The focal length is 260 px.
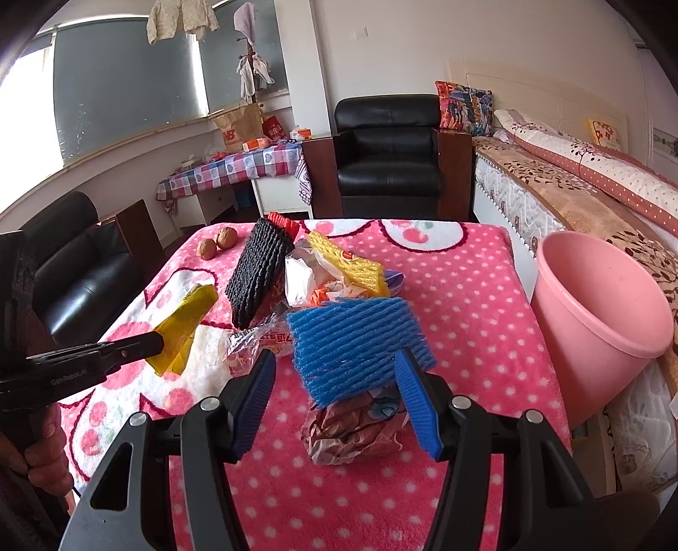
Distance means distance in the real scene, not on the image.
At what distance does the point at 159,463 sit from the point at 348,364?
0.10m

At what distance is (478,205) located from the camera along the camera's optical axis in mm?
1141

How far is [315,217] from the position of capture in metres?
1.53

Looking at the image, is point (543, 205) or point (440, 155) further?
point (440, 155)

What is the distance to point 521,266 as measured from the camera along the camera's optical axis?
67.9 cm

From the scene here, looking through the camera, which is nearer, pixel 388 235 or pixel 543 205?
pixel 388 235

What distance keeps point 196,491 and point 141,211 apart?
1.27 metres

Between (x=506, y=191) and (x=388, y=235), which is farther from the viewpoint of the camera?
(x=506, y=191)

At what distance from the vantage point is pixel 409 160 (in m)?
1.30

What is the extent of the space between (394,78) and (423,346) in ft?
6.59

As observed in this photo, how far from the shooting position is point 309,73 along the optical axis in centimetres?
143.9

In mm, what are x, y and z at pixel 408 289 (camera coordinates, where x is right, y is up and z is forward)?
(72, -2, 258)

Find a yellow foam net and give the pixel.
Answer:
(348, 263)

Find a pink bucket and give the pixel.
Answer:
(602, 314)

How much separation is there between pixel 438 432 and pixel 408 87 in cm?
205.3

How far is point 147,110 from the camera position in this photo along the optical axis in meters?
1.27

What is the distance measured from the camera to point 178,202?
66.65 inches

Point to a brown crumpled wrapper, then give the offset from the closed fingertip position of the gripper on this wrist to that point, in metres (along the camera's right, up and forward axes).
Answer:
(352, 428), offset (0.008, -0.044, 0.004)

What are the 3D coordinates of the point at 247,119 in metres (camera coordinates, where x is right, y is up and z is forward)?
(-0.655, 1.235, 1.545)

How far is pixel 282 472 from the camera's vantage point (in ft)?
0.43

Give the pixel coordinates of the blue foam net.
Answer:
(356, 343)
